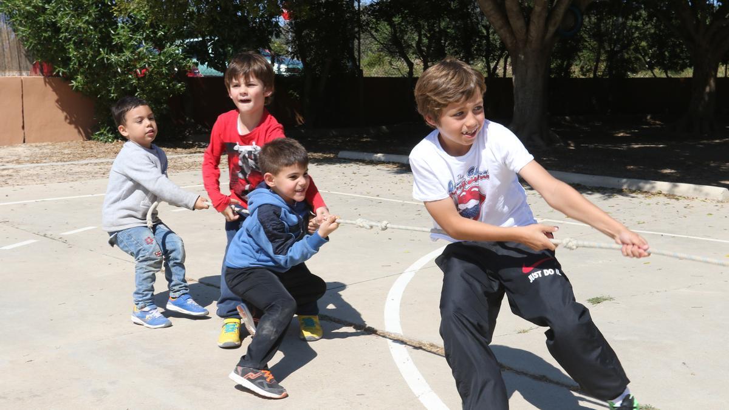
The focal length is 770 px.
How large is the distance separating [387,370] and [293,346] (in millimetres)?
751

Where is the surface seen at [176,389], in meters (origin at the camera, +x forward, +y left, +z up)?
(3.98, 0.97, -0.95)

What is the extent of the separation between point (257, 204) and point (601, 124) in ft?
88.0

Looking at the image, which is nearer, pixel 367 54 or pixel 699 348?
pixel 699 348

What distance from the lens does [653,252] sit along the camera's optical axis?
3.13 m

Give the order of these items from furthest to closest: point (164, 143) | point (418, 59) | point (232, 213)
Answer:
point (418, 59) > point (164, 143) > point (232, 213)

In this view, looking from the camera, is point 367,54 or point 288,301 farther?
point 367,54

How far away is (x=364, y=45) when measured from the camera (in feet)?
96.4

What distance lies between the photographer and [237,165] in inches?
193

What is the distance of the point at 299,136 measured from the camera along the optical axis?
22453 millimetres

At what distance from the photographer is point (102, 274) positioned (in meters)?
6.37

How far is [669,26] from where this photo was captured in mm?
22562

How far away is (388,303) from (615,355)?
2.37 meters

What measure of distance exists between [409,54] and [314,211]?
2368 centimetres

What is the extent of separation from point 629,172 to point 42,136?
1323cm

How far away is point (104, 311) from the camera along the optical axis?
534cm

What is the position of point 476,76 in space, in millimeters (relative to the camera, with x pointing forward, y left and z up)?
(3385, -493, 564)

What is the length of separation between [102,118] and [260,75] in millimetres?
15186

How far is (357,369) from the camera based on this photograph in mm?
4230

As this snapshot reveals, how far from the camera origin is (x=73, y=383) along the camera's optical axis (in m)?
4.05

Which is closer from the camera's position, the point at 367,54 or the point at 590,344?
the point at 590,344

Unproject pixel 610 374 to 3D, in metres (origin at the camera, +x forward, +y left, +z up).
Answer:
(3.23, -1.03, -0.71)

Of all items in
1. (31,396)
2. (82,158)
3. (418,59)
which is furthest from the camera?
(418,59)
